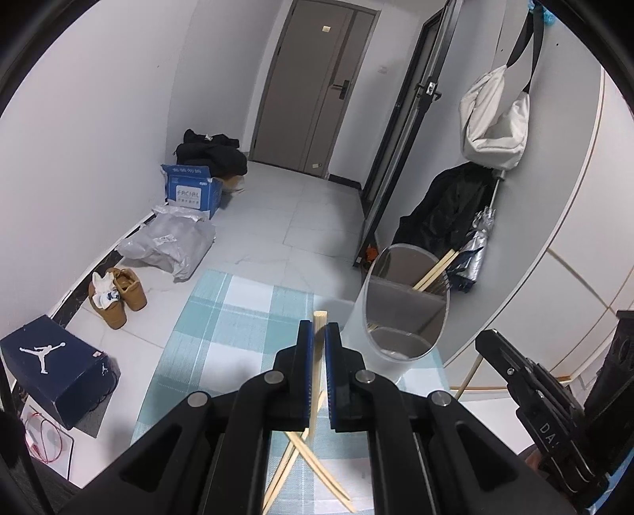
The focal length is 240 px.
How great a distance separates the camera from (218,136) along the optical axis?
111.7cm

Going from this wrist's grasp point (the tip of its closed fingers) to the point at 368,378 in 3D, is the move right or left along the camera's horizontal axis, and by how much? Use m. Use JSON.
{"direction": "right", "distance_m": 0.018}

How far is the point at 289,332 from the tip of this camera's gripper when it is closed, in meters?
0.24

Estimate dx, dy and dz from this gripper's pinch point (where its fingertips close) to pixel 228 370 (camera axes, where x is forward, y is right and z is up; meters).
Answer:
(0.150, -0.111, -0.094)

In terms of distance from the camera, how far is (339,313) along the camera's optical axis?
412 millimetres

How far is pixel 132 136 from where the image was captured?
68.6 cm

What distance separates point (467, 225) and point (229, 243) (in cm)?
104.9

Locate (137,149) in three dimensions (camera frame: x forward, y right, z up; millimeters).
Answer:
(755, -776, 526)

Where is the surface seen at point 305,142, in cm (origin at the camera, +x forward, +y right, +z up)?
(225.0, -10.9, 130.3)

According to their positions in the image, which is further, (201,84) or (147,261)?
(201,84)

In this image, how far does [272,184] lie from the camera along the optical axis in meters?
1.94

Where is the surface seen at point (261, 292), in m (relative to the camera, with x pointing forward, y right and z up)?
(0.401, -0.090, -0.036)

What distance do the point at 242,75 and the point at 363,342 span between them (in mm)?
2194

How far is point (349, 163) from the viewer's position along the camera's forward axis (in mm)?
2338

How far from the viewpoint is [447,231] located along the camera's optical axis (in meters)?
0.54

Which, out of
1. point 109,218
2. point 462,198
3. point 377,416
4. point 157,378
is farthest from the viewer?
point 109,218

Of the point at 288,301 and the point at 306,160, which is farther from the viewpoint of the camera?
the point at 306,160

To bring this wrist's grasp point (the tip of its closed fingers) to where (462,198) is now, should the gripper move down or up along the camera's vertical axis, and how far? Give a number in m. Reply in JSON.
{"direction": "up", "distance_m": 0.208}

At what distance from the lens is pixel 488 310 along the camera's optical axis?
47.1 centimetres

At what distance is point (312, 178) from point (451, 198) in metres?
2.02

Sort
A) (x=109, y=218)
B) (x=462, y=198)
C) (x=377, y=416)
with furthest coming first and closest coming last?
(x=109, y=218) > (x=462, y=198) > (x=377, y=416)

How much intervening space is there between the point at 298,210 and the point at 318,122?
1.14m

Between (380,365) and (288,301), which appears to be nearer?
(380,365)

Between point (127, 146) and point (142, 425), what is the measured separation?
1021 millimetres

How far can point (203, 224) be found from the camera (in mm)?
1057

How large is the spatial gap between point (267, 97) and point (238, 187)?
3.889 ft

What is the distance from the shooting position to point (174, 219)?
0.99 m
